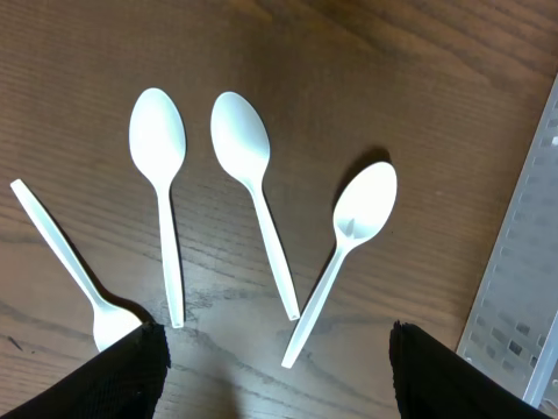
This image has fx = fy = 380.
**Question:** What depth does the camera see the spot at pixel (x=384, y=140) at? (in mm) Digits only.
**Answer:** 269

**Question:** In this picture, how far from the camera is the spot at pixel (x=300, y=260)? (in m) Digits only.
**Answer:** 0.277

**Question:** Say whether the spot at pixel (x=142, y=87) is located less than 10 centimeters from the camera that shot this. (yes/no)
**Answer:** No.

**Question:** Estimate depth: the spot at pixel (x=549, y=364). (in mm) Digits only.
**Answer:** 209

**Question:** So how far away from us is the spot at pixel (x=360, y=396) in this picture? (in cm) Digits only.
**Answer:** 29.7

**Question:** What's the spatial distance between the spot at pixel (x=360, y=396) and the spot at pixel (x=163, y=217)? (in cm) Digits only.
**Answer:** 20.6

